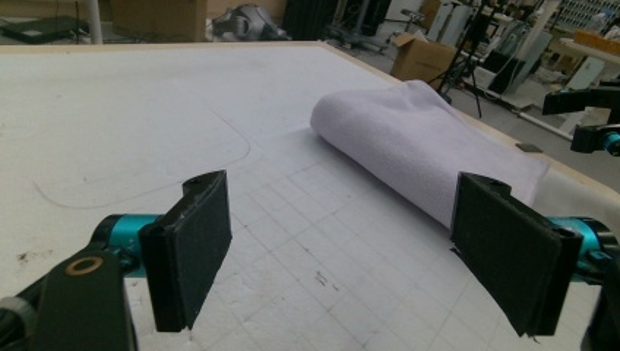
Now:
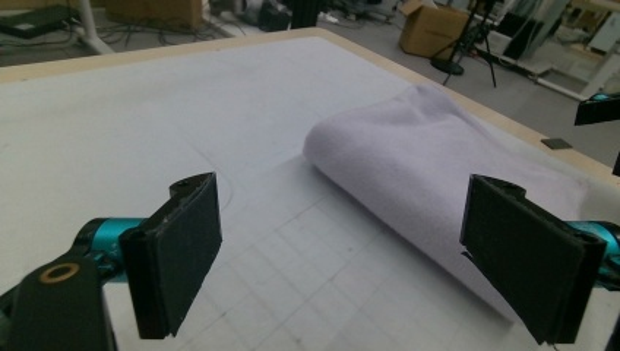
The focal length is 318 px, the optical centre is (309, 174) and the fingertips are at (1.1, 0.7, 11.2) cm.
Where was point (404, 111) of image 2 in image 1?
[396, 98]
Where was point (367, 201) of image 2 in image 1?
[364, 159]
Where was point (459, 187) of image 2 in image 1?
[441, 150]
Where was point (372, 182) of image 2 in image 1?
[368, 140]
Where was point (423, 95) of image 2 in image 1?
[412, 89]
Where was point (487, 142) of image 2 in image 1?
[466, 129]
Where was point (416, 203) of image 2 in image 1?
[405, 156]
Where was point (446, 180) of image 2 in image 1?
[430, 144]
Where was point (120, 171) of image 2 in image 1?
[155, 125]
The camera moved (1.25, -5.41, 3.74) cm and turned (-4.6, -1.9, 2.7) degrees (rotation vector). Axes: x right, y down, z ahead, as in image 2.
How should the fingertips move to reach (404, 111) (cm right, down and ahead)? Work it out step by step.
Match in image 1: (396, 98)
Lens distortion: small
Without the rotation = (396, 98) rotated by (4.6, 1.9, -2.7) degrees = (405, 65)
Shift in y = 65 - 111 = -46 px
Pixels from centre = 65 - 174 = -109 px
Depth = (focal length * move down - pixels from centre * move ahead) / shift = (318 * (-5.41) - (-109) * 3.74) / (-46) = (-1720.38 - (-407.66)) / (-46) = -1312.72 / (-46) = 28.5 cm
Right of the camera = (x - centre x) * depth / focal length = (404 - 309) * 28.5 / 318 = 8.5 cm
Down from the camera = (y - centre y) * depth / focal length = (111 - 174) * 28.5 / 318 = -5.6 cm
Offset = (right, down, depth) - fingertips = (8.5, -5.6, 28.5) - (1.1, 0.7, 11.2) = (7.4, -6.3, 17.3) cm
Between the fingers? no
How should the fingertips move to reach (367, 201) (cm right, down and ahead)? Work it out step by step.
Match in image 1: (364, 159)
Lens distortion: small
Without the rotation = (364, 159) rotated by (4.6, 1.9, -2.7) degrees = (374, 130)
Shift in y = 130 - 201 = -71 px
Pixels from centre = 130 - 174 = -44 px
Depth = (focal length * move down - pixels from centre * move ahead) / shift = (318 * (-5.41) - (-44) * 3.74) / (-71) = (-1720.38 - (-164.56)) / (-71) = -1555.82 / (-71) = 21.9 cm
Right of the camera = (x - centre x) * depth / focal length = (367 - 309) * 21.9 / 318 = 4.0 cm
Down from the camera = (y - centre y) * depth / focal length = (201 - 174) * 21.9 / 318 = 1.9 cm
Offset = (right, down, depth) - fingertips = (4.0, 1.9, 21.9) - (1.1, 0.7, 11.2) = (2.9, 1.2, 10.7) cm
Between the fingers? no
